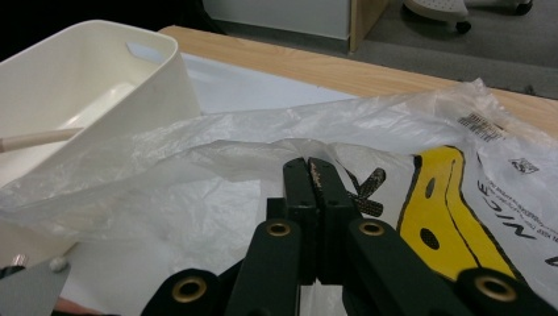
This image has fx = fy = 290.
> Checking: how far is the bin at <99, 59> from my camera right now?
38.6 centimeters
> Please give distance of point <182, 98> from the spoon handle at <32, 140>.
14.8 centimeters
> In the actual world, point <298, 178> is how far from the bin at <99, 59>?
41.0 centimeters
> Which one is more distant from the lens: the spoon handle at <32, 140> or point <323, 225>?
The spoon handle at <32, 140>
> how much behind point <275, 80> is point <353, 54>
106.9 centimeters
> From where this photo was taken, how far away is point <298, 178>?
9.2 centimeters
> How far back from the lens is point <182, 98>?
30.2 centimeters
